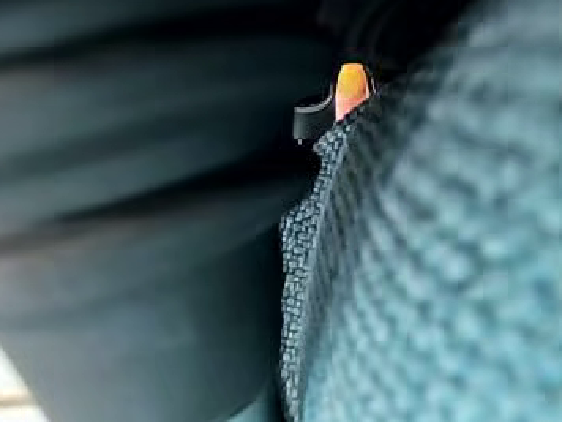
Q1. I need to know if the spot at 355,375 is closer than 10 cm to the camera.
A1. yes

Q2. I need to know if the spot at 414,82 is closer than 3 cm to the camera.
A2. no

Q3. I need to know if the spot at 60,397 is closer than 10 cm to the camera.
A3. yes

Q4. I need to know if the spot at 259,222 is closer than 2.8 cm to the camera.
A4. no

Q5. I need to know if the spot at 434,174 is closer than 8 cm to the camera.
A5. yes

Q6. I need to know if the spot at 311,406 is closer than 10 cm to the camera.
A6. yes

